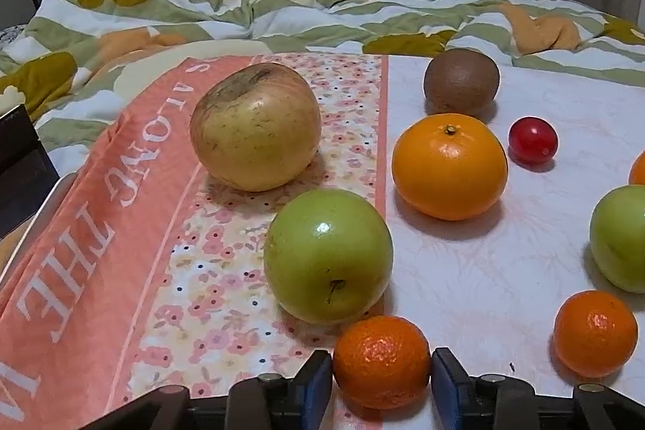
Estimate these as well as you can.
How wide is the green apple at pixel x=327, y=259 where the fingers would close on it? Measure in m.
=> roughly 0.050 meters
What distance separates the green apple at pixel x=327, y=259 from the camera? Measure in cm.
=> roughly 16.4 centimeters
